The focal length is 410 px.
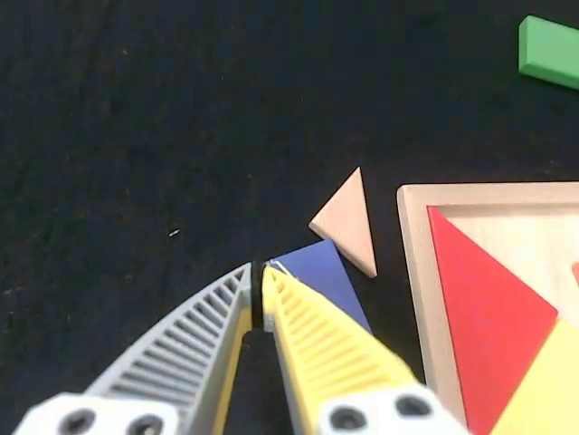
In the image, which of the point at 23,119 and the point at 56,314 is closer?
the point at 56,314

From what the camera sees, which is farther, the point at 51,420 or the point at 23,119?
the point at 23,119

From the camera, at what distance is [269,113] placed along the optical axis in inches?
7.68

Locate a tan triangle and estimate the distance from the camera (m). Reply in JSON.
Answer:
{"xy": [348, 222], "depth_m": 0.174}

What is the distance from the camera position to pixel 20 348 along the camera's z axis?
0.149 m

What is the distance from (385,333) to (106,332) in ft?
0.357

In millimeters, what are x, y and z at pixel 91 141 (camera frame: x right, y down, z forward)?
(-82, -30, 179)

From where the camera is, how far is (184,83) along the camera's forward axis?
195 millimetres

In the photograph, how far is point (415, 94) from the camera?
0.209 metres

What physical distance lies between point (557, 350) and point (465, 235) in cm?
5.8

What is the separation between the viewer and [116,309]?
0.158 meters

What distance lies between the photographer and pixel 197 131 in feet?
0.614

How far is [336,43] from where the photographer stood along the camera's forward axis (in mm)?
214

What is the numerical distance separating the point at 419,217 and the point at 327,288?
2.16 inches

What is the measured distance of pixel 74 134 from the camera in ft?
0.589

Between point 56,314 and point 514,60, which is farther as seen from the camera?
point 514,60

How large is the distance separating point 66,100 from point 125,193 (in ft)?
0.173

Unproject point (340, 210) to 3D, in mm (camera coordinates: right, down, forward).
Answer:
(26, -1, 175)
